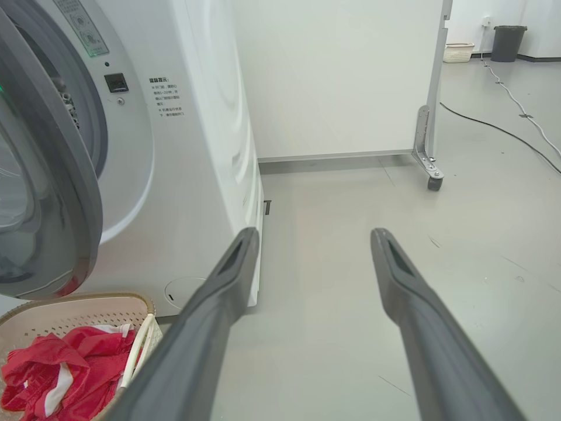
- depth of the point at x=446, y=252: 683 mm.
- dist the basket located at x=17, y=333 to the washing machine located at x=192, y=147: 450 mm.
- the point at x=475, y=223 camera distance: 760 mm.
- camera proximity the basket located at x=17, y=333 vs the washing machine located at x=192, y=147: The washing machine.
